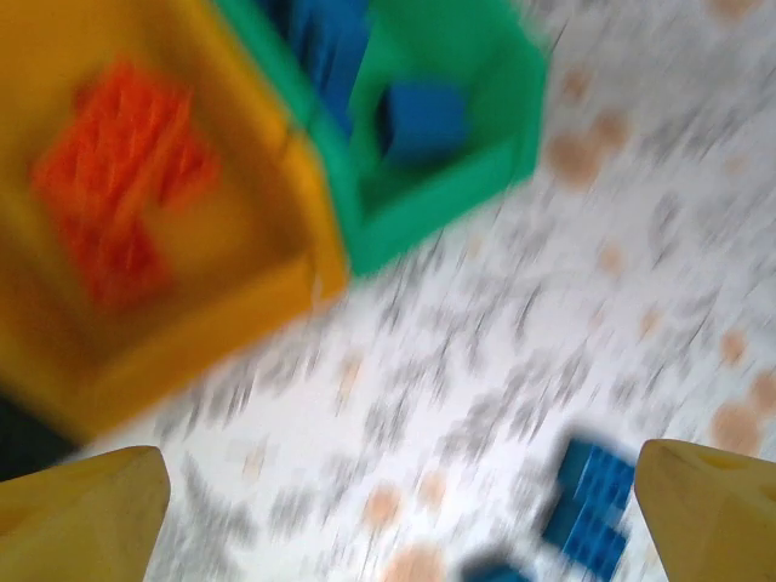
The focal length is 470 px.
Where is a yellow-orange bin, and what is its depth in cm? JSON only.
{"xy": [255, 251], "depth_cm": 23.5}
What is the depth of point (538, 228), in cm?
28.6
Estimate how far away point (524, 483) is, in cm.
25.5
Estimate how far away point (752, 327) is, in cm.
31.7
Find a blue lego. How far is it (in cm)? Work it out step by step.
Location: (424, 127)
Edge pixels: (377, 122), (468, 122)
Apparent size = 468 − 377 = 91 px
Actual size ≈ 4.8 cm
Depth = focal length × actual size ÷ apparent size = 470 × 4.8 ÷ 91 = 24.8 cm
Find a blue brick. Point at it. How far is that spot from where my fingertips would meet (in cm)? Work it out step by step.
Where the fingertips would meet: pixel (401, 464), depth ≈ 9.4 cm
Blue brick: pixel (599, 479), depth ≈ 24.9 cm
Forward = object depth − fingertip depth = 24.9 − 9.4 = 15.5 cm
Right of the fingertips ≈ 10.8 cm
Down from the fingertips ≈ 6.5 cm
Total distance = √(forward² + right² + down²) = √(15.5² + 10.8² + 6.5²) = 20.0 cm
